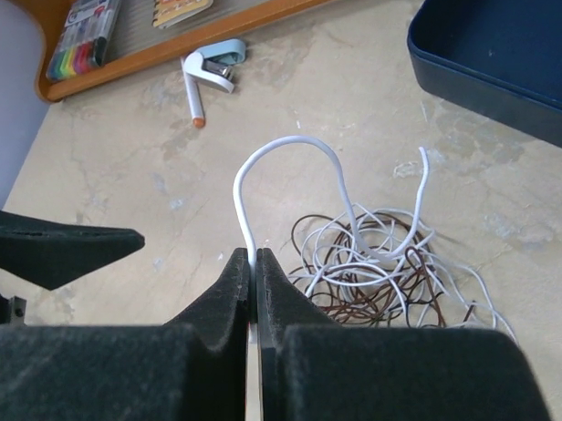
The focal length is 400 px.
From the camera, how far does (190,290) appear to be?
404 mm

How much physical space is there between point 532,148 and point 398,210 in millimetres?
103

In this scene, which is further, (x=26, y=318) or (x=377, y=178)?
(x=26, y=318)

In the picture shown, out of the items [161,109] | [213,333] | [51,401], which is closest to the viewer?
[51,401]

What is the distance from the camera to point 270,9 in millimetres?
392

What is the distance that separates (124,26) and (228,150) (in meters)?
0.272

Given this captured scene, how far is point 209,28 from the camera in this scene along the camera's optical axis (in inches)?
16.78

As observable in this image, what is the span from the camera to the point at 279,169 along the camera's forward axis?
1.269ft

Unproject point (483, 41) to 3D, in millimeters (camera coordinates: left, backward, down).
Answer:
(-162, -327, -136)

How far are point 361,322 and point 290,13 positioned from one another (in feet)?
0.969

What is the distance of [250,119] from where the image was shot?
1.361 ft

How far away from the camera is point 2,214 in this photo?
202 millimetres

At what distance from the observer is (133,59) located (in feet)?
1.555

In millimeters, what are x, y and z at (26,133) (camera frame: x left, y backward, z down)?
(418, -622, -127)

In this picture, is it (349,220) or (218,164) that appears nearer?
(349,220)

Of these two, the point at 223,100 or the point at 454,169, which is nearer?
the point at 454,169

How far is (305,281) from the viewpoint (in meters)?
0.352

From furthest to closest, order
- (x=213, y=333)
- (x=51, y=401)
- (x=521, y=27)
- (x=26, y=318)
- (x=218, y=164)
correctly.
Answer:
(x=26, y=318) → (x=218, y=164) → (x=521, y=27) → (x=213, y=333) → (x=51, y=401)

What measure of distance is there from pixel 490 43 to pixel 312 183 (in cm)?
18.1

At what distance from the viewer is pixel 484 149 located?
1.021 feet

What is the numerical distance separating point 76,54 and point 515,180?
0.531m

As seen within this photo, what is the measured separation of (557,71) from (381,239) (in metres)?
0.176

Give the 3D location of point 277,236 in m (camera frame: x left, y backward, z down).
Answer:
(0.004, -0.373, 0.024)
